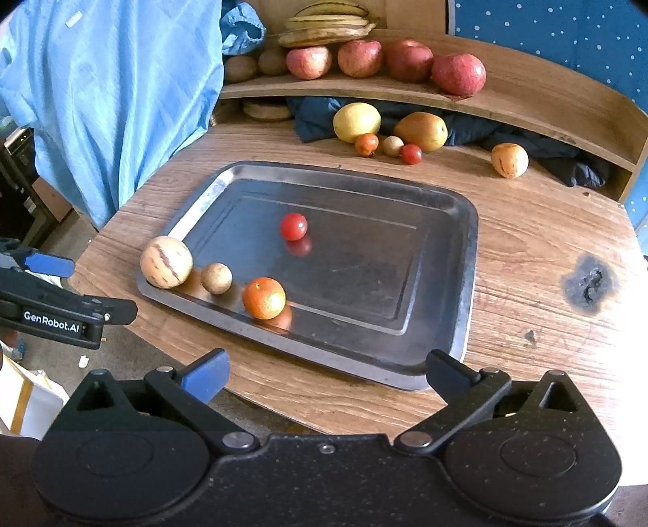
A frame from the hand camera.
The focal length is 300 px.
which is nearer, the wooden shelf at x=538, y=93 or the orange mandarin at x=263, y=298 orange mandarin
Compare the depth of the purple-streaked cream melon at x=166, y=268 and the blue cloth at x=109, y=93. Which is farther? blue cloth
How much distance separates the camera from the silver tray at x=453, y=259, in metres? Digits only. 0.239
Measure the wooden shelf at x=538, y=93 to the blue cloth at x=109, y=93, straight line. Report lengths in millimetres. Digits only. 606
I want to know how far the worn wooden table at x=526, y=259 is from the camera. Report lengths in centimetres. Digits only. 23.0
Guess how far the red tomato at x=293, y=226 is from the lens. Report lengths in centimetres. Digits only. 26.4
